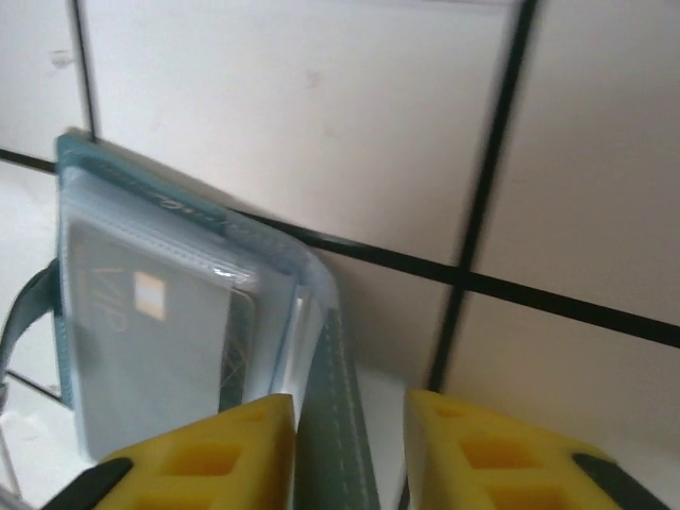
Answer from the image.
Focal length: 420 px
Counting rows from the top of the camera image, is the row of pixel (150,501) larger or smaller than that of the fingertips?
Larger.
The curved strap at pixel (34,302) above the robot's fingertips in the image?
Yes.
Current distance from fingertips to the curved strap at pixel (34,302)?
112 mm.
